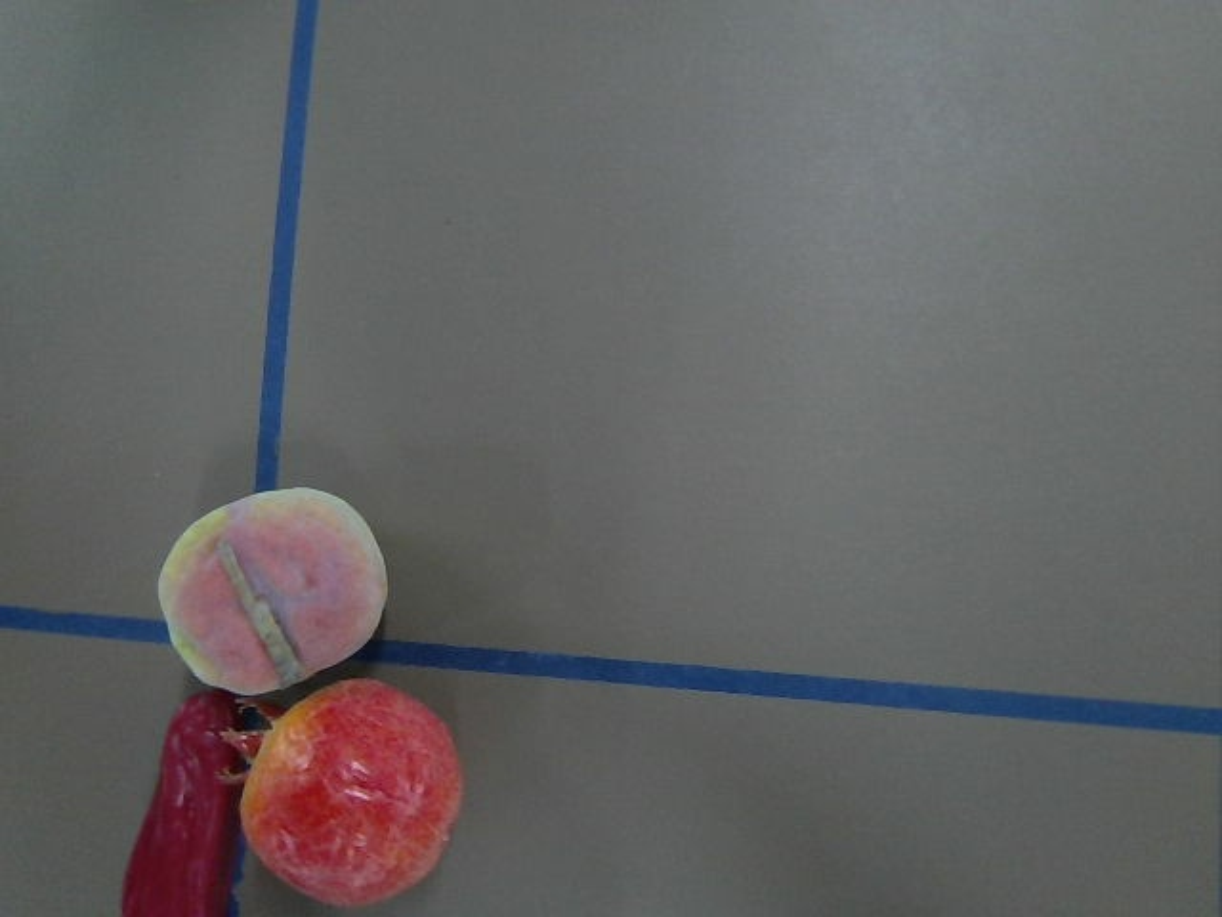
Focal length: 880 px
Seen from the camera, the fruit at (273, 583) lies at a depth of 32 centimetres.
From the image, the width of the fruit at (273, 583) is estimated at 8 centimetres.
